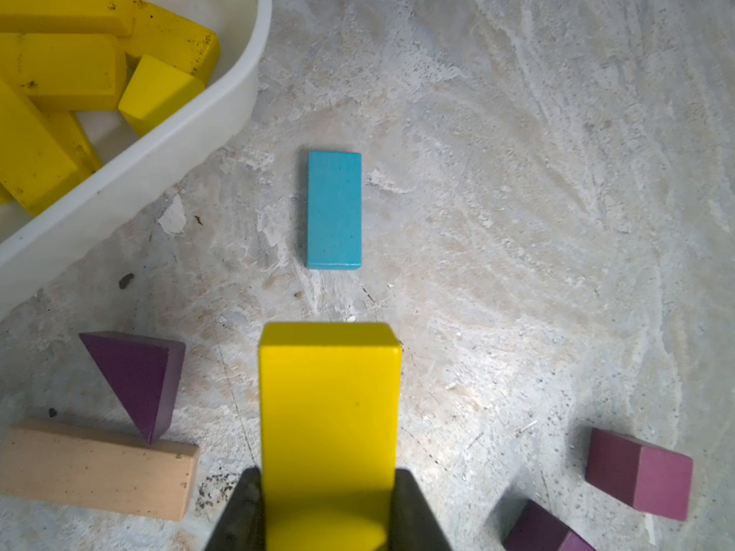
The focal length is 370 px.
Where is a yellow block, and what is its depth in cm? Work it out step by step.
Pixel: (328, 404)
Edges: (262, 458), (395, 458)
Apparent size = 395 - 262 = 133 px
Actual size ≈ 2.8 cm
Depth = focal length · actual size / apparent size = 370 · 2.8 / 133 = 7.8 cm
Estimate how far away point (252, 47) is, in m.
0.147
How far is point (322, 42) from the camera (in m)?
0.220
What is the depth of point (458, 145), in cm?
22.2
